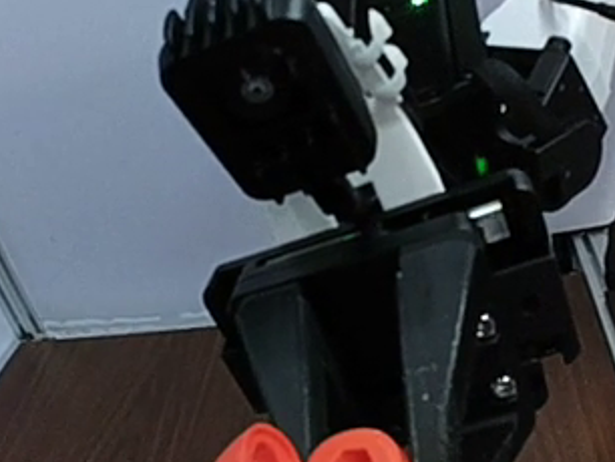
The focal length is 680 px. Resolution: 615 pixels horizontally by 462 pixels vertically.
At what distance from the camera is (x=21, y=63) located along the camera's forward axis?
2.352 ft

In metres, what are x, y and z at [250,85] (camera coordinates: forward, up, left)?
(0.139, 0.030, 0.012)

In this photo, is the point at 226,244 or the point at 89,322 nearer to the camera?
the point at 226,244

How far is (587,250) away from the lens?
2.308 ft

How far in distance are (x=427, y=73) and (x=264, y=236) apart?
1.829 ft

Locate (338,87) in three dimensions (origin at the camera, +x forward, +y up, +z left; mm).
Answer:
(141, 30, -7)

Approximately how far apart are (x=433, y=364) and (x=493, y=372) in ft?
0.105

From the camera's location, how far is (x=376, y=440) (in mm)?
126

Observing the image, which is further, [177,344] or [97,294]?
[97,294]

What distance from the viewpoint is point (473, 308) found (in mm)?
154

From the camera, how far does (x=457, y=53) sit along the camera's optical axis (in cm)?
24.1

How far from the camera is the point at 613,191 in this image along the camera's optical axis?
69.3cm

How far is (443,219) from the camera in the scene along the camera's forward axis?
0.173m

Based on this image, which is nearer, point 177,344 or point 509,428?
point 509,428

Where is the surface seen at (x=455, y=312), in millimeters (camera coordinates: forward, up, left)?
(150, -19, -33)

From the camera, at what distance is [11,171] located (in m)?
0.793

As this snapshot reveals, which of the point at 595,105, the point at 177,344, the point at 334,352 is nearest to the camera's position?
the point at 334,352

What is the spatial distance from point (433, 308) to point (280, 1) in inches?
2.99

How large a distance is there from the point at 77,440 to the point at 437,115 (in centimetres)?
57.0

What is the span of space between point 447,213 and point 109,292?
0.743 metres

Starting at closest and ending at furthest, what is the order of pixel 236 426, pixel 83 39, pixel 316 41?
1. pixel 316 41
2. pixel 236 426
3. pixel 83 39

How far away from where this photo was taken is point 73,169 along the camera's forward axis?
2.544 ft

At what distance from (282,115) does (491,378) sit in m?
0.085
